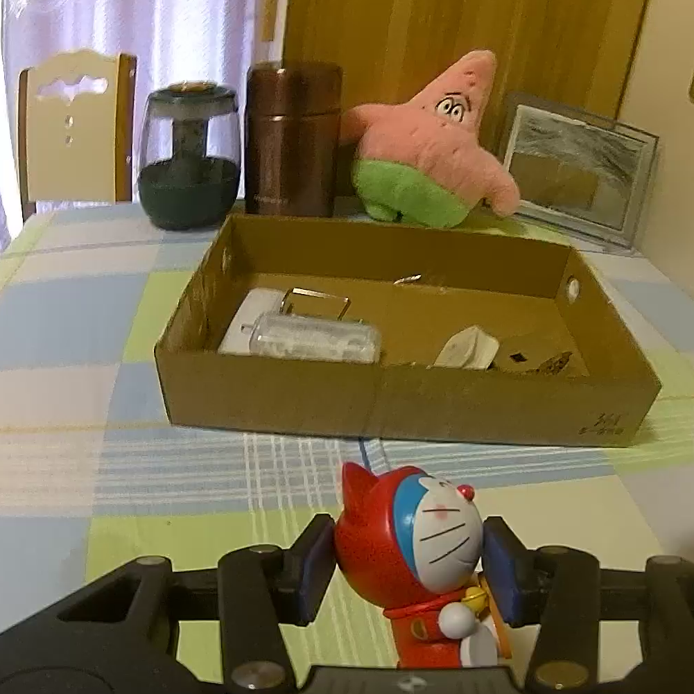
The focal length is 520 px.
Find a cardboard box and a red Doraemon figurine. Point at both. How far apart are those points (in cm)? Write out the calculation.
Cardboard box: at (423, 284), depth: about 49.9 cm
Red Doraemon figurine: at (408, 528), depth: about 12.9 cm
Difference across the image: about 14.7 cm
Depth difference = 49.9 - 12.9 = 37.0 cm
Total distance = sqrt(difference across the image^2 + depth difference^2) = sqrt(14.7^2 + 37.0^2) = 39.8 cm
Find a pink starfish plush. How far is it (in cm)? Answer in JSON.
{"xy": [423, 165], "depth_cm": 53.2}
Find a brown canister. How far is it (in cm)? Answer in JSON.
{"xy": [292, 118], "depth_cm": 48.4}
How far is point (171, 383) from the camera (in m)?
0.296
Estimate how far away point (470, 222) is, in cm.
63.2
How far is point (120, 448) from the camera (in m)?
0.298
